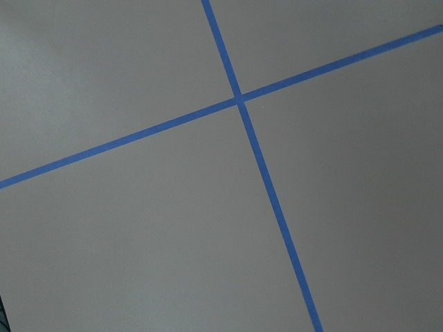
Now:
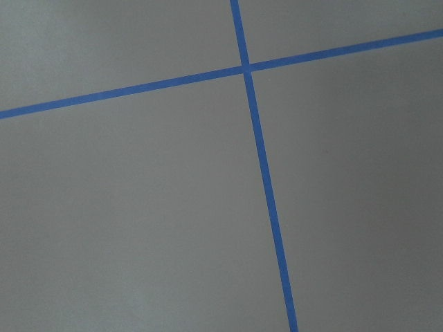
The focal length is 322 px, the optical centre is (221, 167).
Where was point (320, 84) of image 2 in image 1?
[313, 103]
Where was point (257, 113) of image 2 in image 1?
[256, 140]
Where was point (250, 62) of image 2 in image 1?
[243, 93]
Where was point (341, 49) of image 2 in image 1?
[328, 66]
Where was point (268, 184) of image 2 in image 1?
[277, 207]
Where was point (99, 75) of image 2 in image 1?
[102, 127]
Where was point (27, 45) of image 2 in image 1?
[32, 109]
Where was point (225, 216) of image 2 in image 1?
[241, 244]
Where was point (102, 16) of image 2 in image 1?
[97, 71]
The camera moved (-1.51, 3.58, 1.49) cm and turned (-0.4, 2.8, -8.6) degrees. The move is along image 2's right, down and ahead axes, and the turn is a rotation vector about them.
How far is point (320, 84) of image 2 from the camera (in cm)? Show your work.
Match in image 1: (313, 103)
Lens distortion: small
With the camera's turn undone = (313, 103) rotated by (0.4, -2.8, 8.6) degrees = (305, 115)
Parallax in y = 115 - 84 = 31 px
Pixels from centre = 115 - 167 = -52 px
Depth = (focal length * move down - pixels from centre * move ahead) / parallax = (322 * 3.58 - (-52) * 1.49) / 31 = (1152.76 - (-77.48)) / 31 = 1230.24 / 31 = 39.7 cm
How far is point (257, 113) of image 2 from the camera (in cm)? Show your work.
Match in image 1: (256, 140)
Lens distortion: small
With the camera's turn undone = (256, 140) rotated by (0.4, -2.8, 8.6) degrees = (244, 142)
Parallax in y = 142 - 113 = 29 px
Pixels from centre = 142 - 167 = -25 px
Depth = (focal length * move down - pixels from centre * move ahead) / parallax = (322 * 3.58 - (-25) * 1.49) / 29 = (1152.76 - (-37.25)) / 29 = 1190.01 / 29 = 41.0 cm
